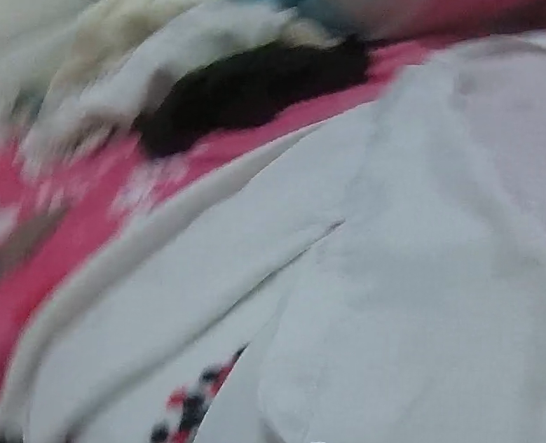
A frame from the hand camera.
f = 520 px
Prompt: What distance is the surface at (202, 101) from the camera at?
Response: 54.8 cm.

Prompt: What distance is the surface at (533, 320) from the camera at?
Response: 15.9 cm.

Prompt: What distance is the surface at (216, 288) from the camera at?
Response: 26.9 cm.

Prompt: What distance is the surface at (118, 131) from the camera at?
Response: 68.4 cm.

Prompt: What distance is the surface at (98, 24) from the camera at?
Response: 68.8 cm.

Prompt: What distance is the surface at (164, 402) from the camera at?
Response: 20.8 cm.

